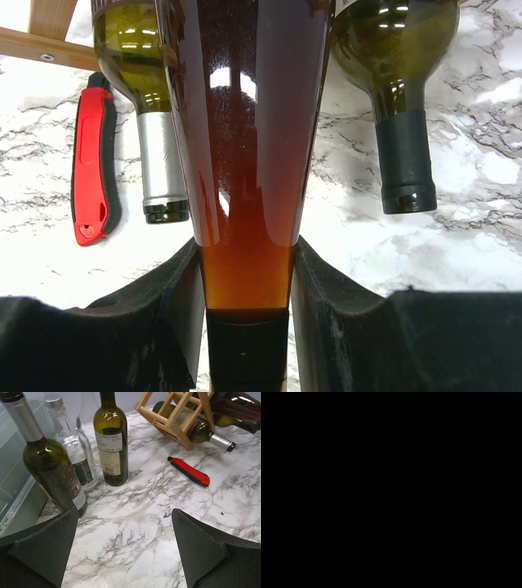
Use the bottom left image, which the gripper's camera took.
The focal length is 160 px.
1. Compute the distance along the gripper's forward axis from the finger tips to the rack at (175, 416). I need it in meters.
Estimated 0.297 m.
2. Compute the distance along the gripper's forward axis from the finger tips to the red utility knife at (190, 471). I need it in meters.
Estimated 0.277 m.
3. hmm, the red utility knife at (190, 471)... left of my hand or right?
My answer: right.
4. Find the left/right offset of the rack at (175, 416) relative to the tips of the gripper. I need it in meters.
0.111 m to the right, approximately.
